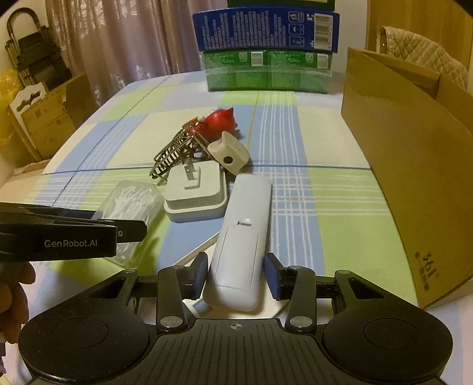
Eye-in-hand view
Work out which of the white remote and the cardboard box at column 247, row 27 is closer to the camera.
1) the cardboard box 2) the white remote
2) the white remote

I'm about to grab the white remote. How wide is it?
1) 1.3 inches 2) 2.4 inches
1) 1.3 inches

